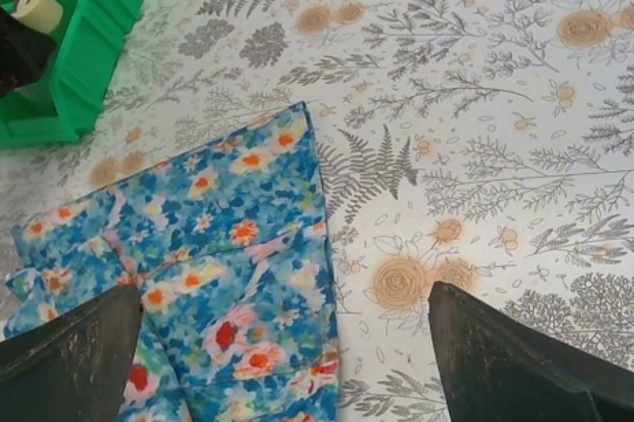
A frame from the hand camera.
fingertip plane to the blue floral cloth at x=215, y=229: 23.7 cm
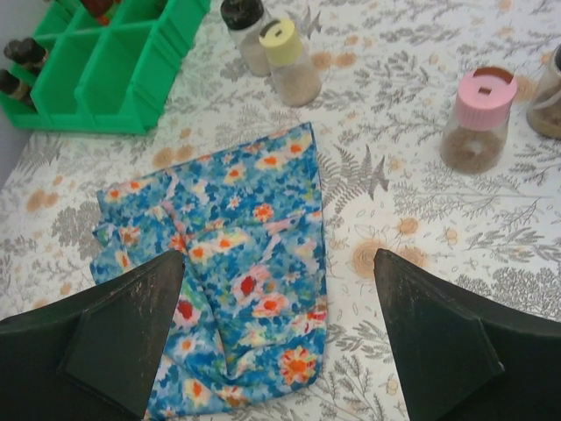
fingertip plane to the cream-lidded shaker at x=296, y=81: 35.2 cm
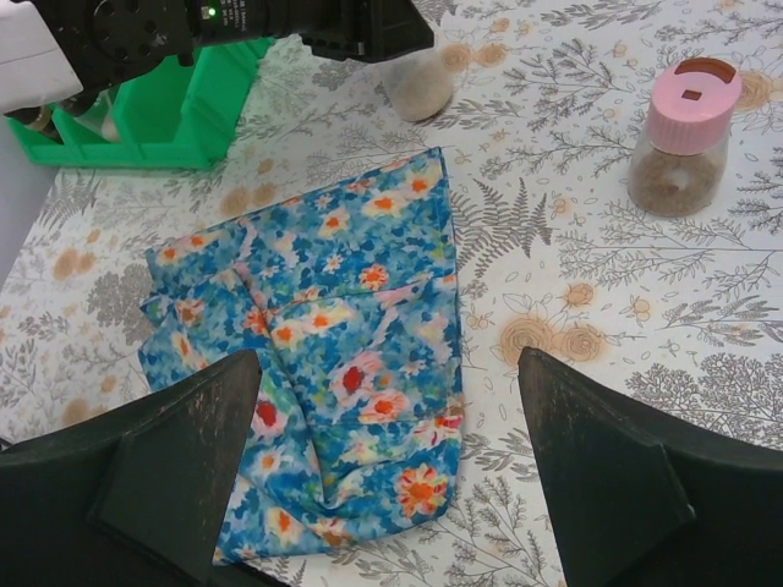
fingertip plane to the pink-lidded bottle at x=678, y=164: 18.9 cm
